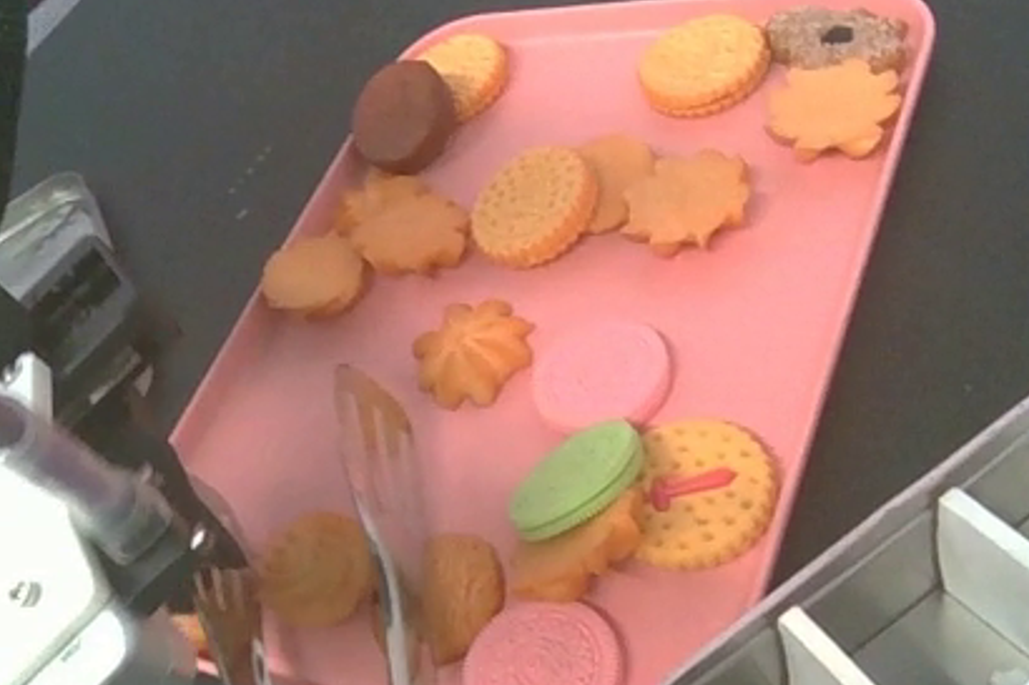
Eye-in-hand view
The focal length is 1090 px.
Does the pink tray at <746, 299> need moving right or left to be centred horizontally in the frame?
left

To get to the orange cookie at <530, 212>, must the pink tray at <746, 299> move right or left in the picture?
left

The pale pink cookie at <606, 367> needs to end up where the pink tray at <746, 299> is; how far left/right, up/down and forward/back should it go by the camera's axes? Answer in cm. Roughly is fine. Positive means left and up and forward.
(-4, +2, +0)

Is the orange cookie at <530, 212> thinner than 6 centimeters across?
yep

